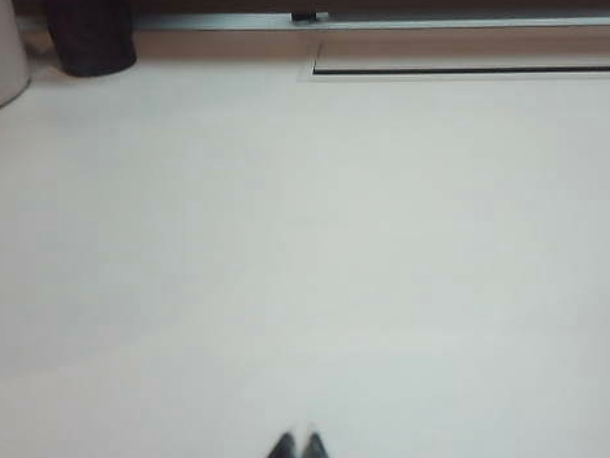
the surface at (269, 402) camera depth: 258mm
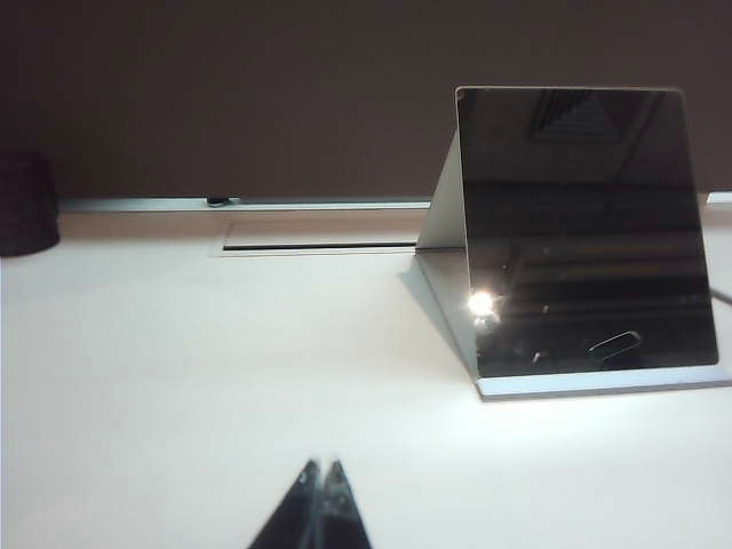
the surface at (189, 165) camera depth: 681mm
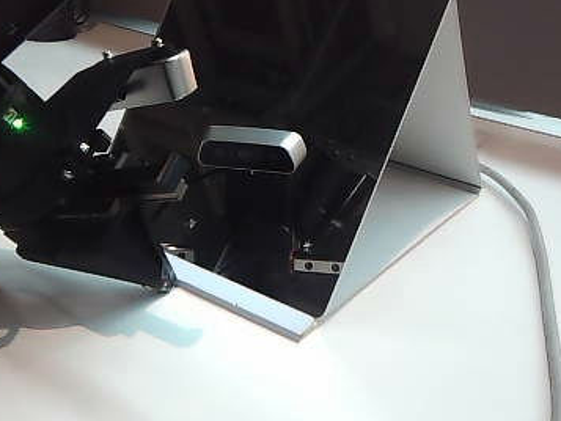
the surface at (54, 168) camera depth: 347mm
